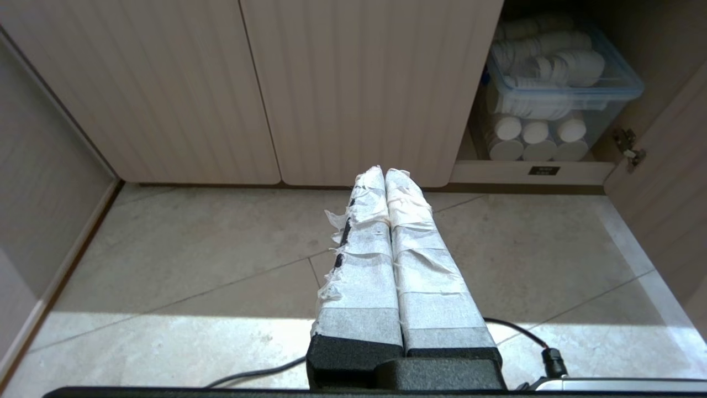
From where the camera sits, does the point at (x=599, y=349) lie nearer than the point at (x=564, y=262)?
yes
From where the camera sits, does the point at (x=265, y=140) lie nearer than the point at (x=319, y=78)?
no
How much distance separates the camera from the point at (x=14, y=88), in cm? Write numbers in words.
sixty-eight centimetres
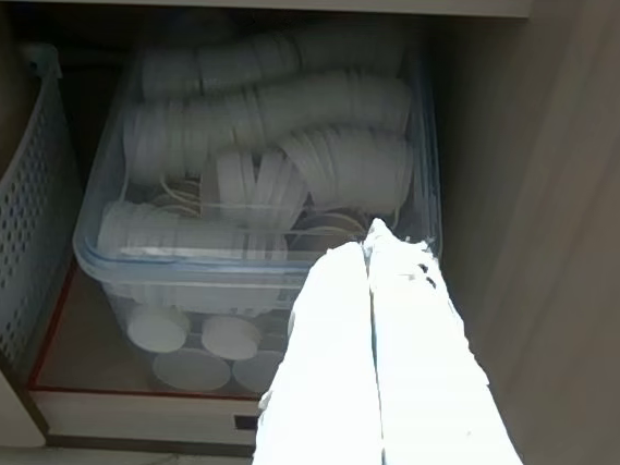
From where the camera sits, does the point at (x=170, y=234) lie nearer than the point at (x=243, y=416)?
yes
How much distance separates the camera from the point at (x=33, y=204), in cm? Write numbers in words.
seventy-two centimetres
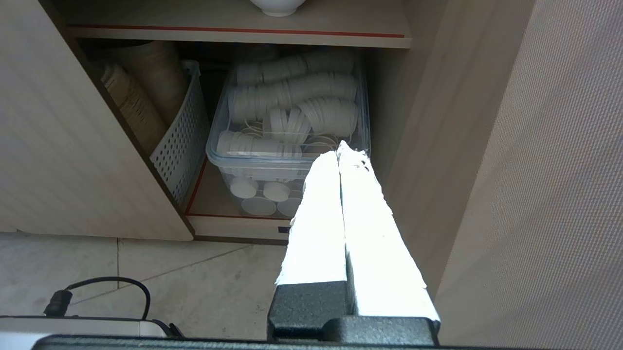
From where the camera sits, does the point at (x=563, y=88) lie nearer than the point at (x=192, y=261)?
yes
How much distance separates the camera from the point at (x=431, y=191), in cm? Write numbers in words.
thirty-four centimetres
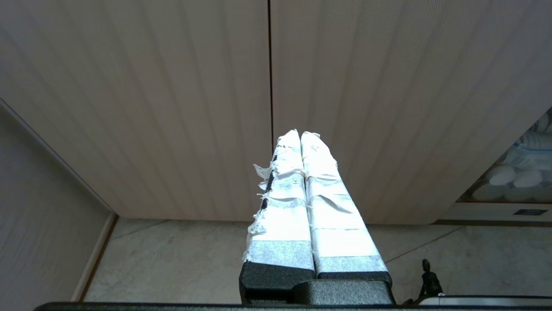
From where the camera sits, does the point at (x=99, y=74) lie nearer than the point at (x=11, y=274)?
yes
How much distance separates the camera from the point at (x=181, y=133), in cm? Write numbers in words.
forty-seven centimetres
